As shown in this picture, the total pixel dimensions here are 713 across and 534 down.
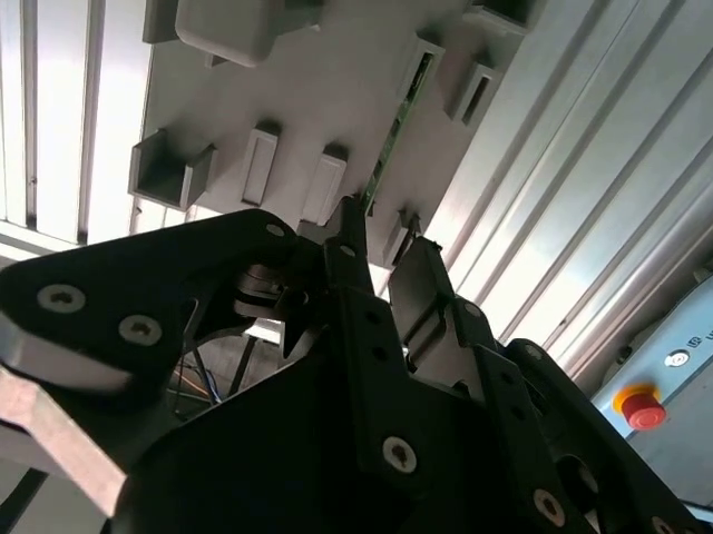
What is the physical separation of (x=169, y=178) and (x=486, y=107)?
0.682 feet

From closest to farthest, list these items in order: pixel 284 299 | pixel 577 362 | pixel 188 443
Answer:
1. pixel 188 443
2. pixel 284 299
3. pixel 577 362

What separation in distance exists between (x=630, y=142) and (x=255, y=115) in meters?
0.248

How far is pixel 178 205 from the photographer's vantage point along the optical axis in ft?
0.924

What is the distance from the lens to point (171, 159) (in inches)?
11.88

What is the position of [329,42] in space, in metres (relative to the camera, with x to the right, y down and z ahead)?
(-0.015, -0.132, 0.262)

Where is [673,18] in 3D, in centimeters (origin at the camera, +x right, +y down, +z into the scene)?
(18.4, -14.2, 25.3)

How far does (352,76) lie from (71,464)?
25.6 cm

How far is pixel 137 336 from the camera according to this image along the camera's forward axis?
0.069 metres

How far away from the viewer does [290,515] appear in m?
0.058

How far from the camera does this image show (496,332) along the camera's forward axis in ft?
1.250

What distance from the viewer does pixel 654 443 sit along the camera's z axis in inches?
15.55

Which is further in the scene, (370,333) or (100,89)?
(100,89)

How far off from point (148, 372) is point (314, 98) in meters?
0.245

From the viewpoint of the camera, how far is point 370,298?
98 mm

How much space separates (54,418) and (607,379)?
40.7 centimetres

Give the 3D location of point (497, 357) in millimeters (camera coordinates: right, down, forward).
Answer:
(33, 22, 102)

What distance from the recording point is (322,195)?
303 millimetres

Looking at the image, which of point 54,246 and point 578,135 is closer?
point 578,135

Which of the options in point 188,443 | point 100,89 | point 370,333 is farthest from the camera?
point 100,89

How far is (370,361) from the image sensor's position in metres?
0.081

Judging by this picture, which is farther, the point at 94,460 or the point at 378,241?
the point at 378,241
